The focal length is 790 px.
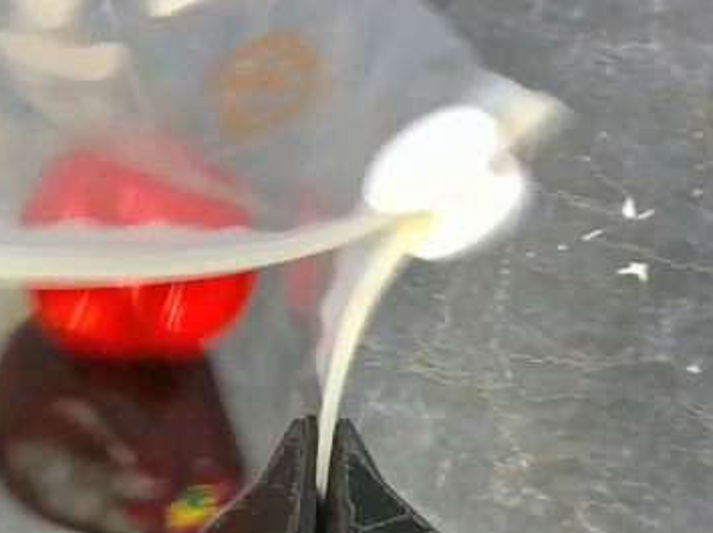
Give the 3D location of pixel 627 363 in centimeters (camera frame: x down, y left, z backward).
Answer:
(4.0, -11.1, -32.3)

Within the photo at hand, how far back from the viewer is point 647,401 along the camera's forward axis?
12.66 inches

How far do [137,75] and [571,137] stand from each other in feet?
0.642

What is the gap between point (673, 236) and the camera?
12.66 inches

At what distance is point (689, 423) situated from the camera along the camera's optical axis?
319 mm

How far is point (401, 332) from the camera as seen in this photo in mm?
333

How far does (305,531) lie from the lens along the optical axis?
91mm

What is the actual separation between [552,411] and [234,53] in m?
0.215

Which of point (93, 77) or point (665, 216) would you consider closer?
point (665, 216)

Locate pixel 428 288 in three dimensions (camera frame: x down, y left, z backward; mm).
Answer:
(10, -30, -332)

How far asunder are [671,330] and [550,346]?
0.048 metres

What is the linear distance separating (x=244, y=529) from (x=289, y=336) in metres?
0.255

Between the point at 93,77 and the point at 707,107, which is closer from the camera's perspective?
the point at 707,107

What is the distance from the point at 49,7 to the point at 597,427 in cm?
30.9

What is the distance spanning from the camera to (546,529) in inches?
12.79

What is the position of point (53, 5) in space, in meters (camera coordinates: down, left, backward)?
(-0.120, 0.140, -0.370)

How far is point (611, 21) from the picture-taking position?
1.068ft

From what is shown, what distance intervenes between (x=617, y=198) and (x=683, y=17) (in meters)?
0.075

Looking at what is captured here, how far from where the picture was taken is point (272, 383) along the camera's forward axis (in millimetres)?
345

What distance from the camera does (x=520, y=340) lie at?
32.8cm
